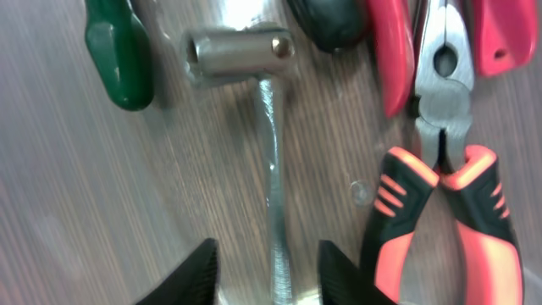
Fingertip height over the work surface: 3 cm
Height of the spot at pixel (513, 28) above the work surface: 2 cm
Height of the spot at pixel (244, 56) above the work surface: 3 cm
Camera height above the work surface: 12 cm
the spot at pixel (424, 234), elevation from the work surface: 0 cm
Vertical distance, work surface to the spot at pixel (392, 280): 2 cm
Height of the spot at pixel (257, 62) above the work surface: 3 cm
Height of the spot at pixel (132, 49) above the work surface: 2 cm
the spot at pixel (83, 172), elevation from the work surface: 0 cm
